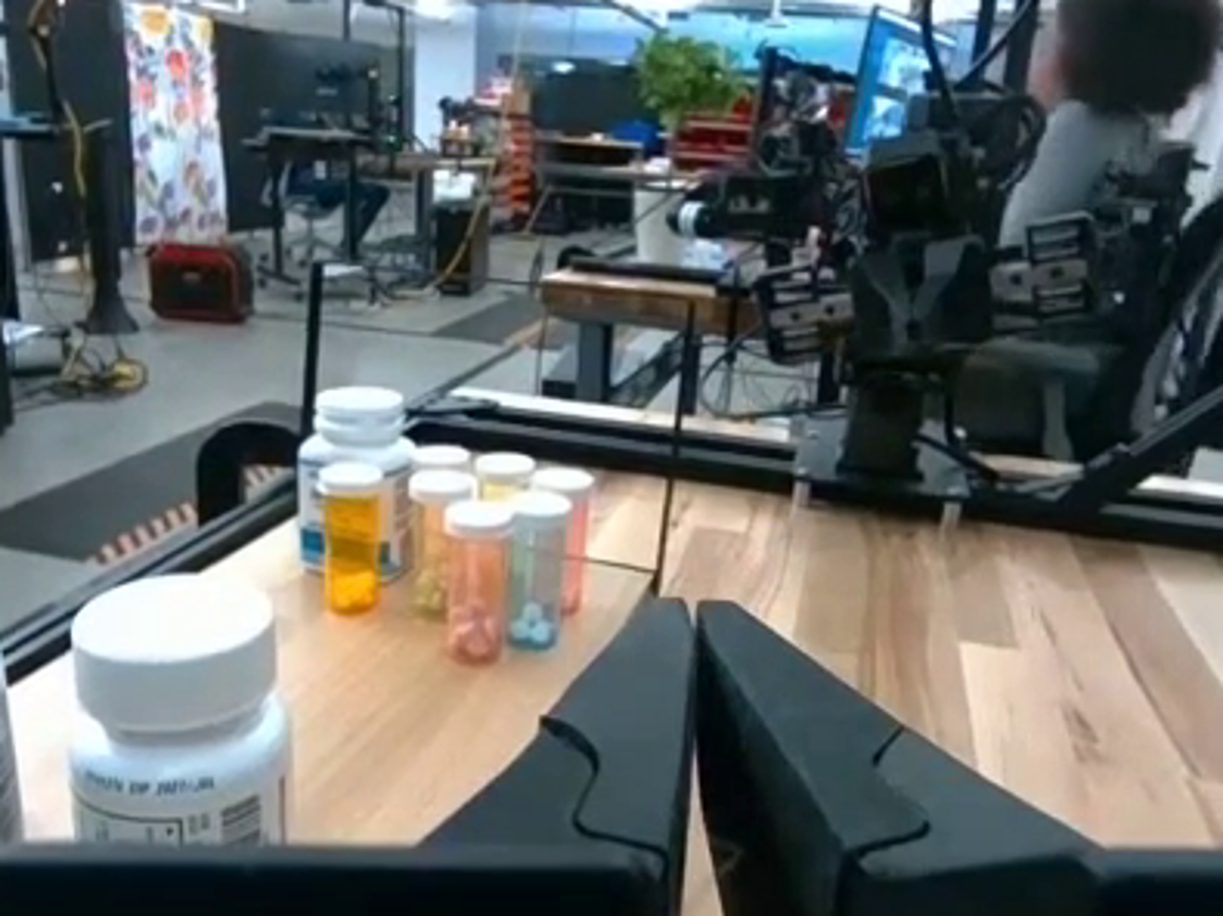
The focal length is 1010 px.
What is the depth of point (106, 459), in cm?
314.5
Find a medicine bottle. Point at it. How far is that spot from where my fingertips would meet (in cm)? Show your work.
Where the fingertips would meet: pixel (709, 649), depth ≈ 11.0 cm
Medicine bottle: pixel (181, 734), depth ≈ 24.0 cm
Forward = object depth − fingertip depth = 24.0 − 11.0 = 13.0 cm
Right of the fingertips ≈ -11.5 cm
Down from the fingertips ≈ 4.4 cm
Distance = √(forward² + right² + down²) = √(13.0² + (-11.5)² + 4.4²) = 17.9 cm
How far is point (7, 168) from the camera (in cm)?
389.8
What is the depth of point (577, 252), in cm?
199.9
